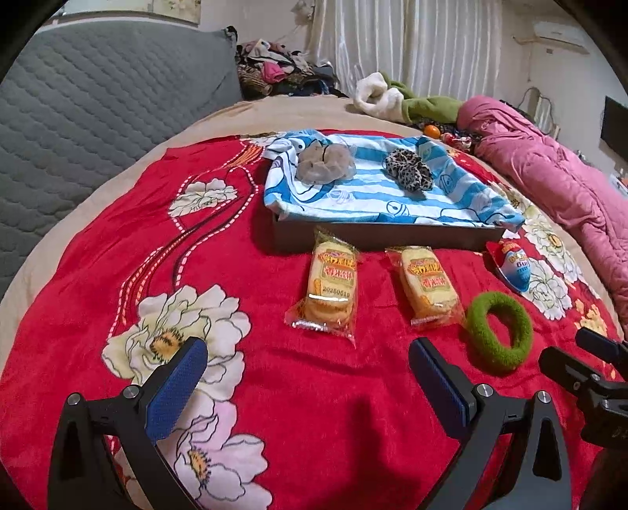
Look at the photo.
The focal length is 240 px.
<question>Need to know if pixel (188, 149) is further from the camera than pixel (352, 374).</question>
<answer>Yes</answer>
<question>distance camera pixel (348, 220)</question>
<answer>23.2 centimeters</answer>
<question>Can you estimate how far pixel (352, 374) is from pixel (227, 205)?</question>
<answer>24.2 centimeters</answer>
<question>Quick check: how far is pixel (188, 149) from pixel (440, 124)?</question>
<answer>89.9 centimeters</answer>
